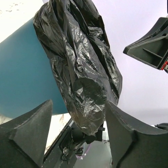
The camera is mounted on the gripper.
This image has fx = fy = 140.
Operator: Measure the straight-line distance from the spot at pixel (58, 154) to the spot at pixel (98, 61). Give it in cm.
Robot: 39.8
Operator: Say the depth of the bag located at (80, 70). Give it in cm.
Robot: 16.9
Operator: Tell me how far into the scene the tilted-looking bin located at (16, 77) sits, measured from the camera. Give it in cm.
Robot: 23.7
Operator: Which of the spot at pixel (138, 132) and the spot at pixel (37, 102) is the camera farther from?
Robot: spot at pixel (37, 102)
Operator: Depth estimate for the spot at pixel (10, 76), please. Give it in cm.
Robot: 24.2
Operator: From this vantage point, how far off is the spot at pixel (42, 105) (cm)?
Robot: 12.4
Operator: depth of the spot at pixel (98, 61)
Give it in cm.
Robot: 23.7
